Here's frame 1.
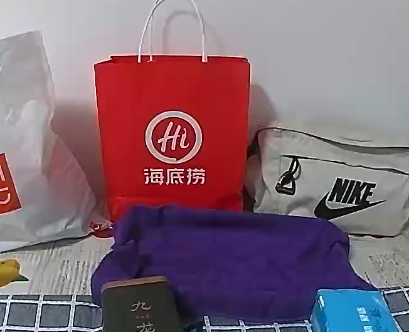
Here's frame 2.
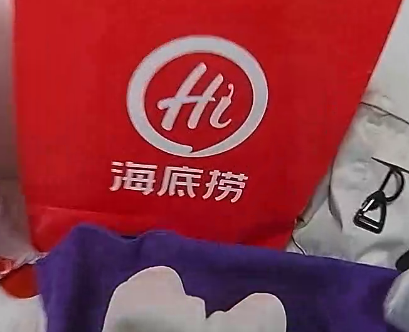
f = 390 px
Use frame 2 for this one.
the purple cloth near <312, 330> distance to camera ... 29.7 cm.
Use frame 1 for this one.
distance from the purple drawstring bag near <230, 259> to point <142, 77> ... 29.8 cm.
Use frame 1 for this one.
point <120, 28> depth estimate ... 63.5 cm.
